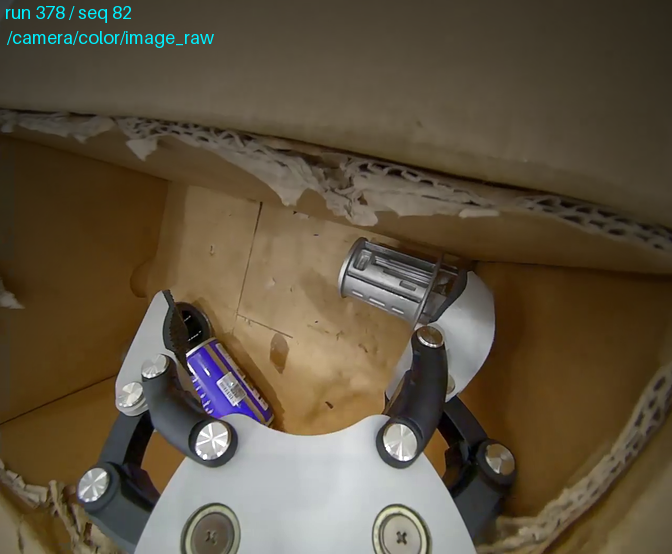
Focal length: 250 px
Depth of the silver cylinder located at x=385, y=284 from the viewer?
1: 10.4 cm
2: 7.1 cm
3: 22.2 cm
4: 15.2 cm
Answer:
4
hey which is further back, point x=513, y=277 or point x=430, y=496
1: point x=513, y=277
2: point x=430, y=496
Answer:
1
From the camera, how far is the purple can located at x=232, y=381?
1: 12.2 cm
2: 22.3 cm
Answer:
2
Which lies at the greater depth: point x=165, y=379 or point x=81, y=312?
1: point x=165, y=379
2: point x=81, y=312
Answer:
2
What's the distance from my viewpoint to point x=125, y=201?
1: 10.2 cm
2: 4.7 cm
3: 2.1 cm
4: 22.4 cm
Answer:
4
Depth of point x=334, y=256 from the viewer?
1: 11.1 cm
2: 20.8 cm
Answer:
2
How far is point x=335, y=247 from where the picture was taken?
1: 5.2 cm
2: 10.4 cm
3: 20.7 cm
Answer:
3
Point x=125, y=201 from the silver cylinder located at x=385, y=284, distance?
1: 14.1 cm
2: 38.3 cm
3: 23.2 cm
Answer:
3
